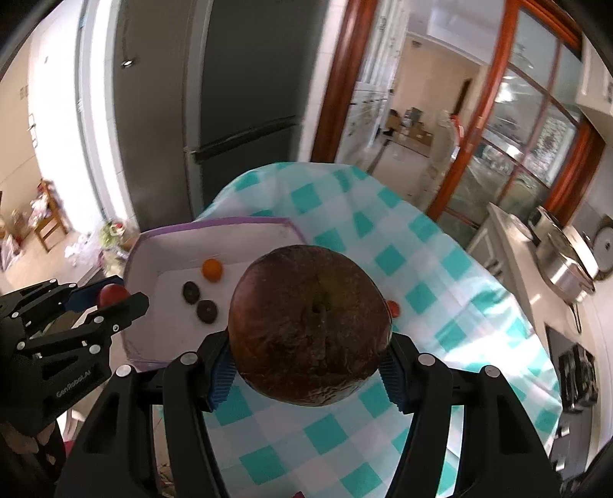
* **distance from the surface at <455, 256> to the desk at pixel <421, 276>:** 9.0cm
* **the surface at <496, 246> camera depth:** 80.6cm
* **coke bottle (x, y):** coke bottle not found
